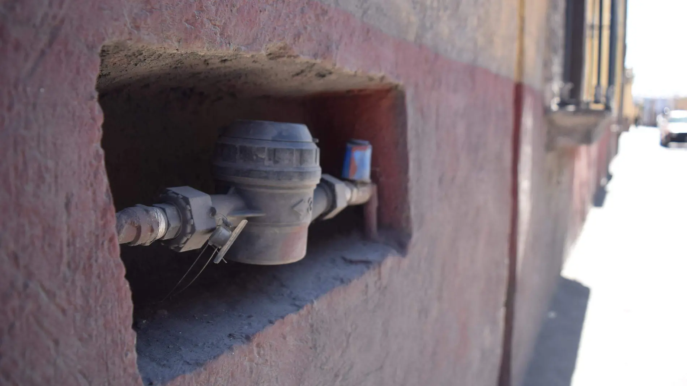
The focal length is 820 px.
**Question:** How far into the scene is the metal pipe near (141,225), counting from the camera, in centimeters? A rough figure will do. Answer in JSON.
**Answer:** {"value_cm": 49}

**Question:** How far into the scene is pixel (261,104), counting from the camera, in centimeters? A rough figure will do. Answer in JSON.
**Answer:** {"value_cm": 77}

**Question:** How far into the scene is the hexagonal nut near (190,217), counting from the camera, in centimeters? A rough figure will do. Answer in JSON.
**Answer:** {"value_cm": 53}

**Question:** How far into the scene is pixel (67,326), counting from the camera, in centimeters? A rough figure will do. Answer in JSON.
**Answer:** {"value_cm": 42}

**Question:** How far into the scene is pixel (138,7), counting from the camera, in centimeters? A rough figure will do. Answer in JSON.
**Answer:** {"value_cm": 44}

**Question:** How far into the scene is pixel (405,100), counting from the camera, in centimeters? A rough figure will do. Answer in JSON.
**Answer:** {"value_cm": 75}

